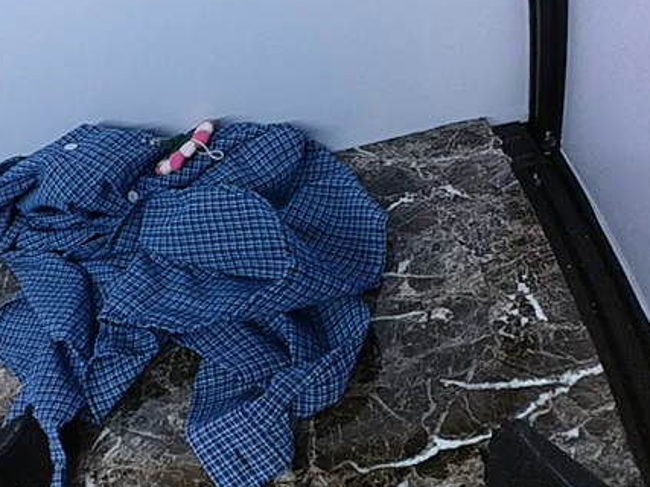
The scene depth at the cloth near (x=241, y=257) is 17 in.
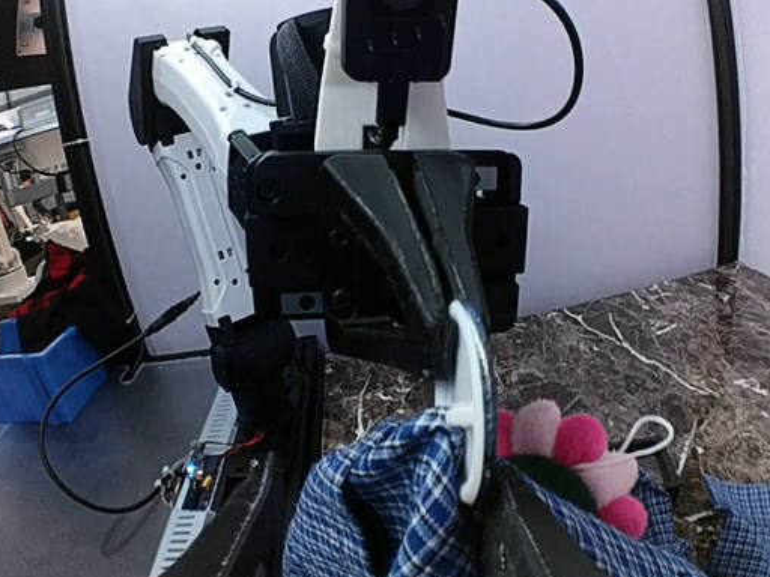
The scene depth at the cloth near (x=409, y=535) is 3 in.
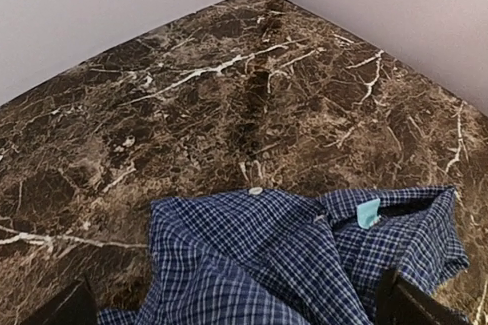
The scene depth at the light-blue tag near (x=368, y=210) is 9 in.
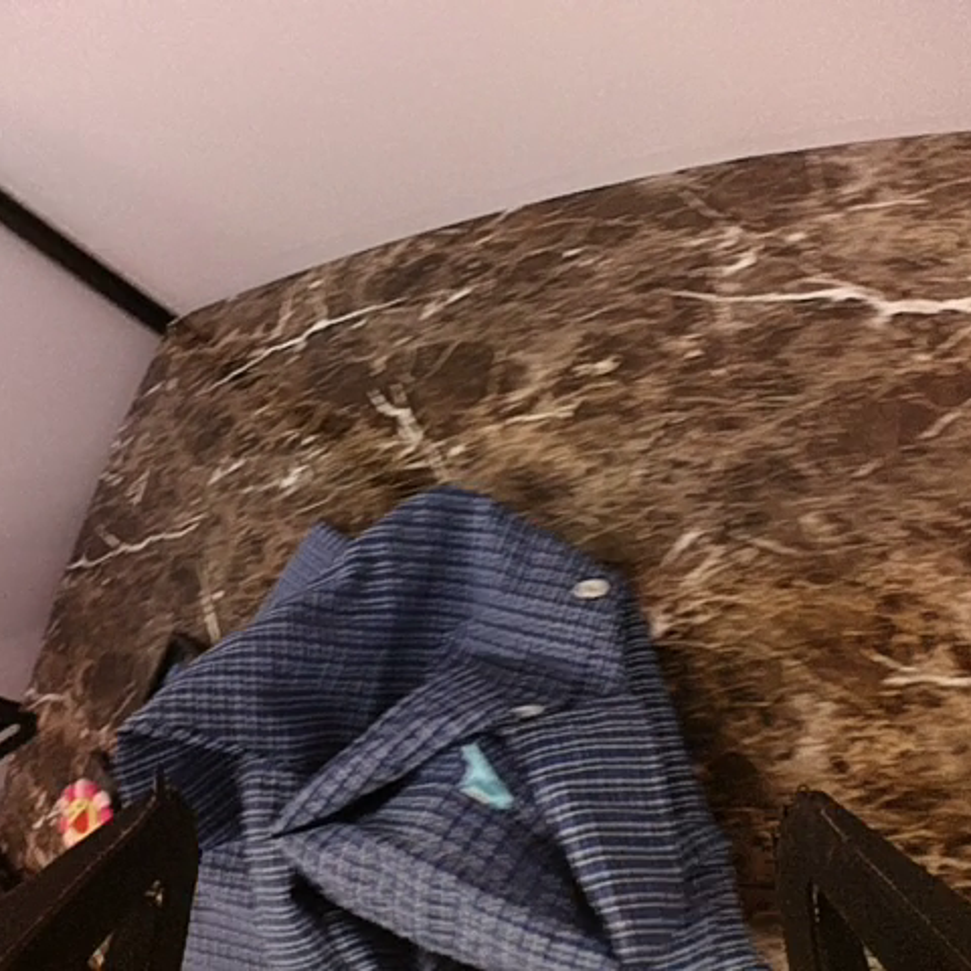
The scene depth at the shirt near (x=427, y=763) is 11 in.
